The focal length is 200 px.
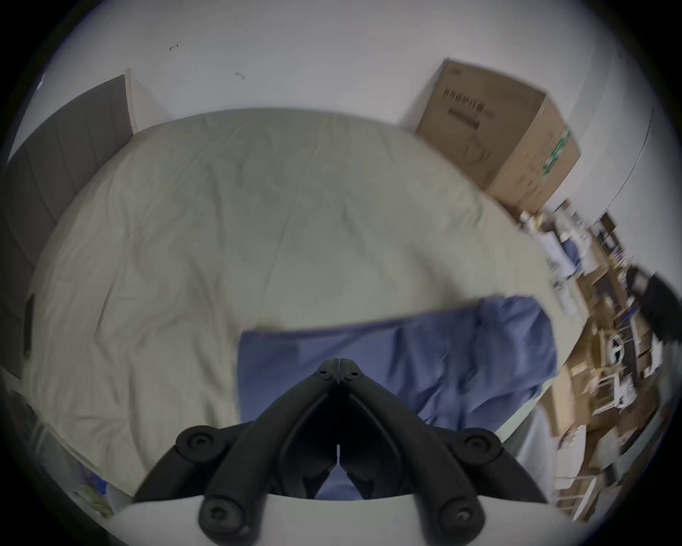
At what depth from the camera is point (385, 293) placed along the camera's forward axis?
0.790 feet

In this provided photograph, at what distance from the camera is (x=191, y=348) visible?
15.6 centimetres

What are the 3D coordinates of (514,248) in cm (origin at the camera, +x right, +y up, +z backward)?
(47.2, 6.9, -41.5)

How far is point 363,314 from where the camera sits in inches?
8.65

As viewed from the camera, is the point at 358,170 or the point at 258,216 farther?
the point at 358,170

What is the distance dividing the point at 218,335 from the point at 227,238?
0.423ft

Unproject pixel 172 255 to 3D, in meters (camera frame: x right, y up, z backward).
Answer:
(-0.220, 0.024, -0.204)

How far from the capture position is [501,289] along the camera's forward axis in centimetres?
30.3

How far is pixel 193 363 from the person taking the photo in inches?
5.85

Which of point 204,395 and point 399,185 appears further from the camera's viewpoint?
point 399,185

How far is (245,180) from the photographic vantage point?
1.028 feet

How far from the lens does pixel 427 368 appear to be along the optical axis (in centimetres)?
19.6

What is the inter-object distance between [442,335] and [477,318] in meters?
0.073

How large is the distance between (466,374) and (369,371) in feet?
0.424

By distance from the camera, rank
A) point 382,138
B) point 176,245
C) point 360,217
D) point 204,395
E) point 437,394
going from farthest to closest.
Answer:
point 382,138 → point 360,217 → point 176,245 → point 437,394 → point 204,395

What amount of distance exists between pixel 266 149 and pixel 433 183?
0.436 m

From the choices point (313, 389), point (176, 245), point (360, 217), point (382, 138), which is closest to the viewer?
point (313, 389)

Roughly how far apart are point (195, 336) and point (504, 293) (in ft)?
1.557

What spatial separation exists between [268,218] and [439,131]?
3.127 ft

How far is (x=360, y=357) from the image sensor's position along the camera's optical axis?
187mm

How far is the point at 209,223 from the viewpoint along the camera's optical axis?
244mm

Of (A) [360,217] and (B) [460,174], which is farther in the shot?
(B) [460,174]

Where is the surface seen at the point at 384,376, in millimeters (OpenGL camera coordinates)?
(43, -102, -181)
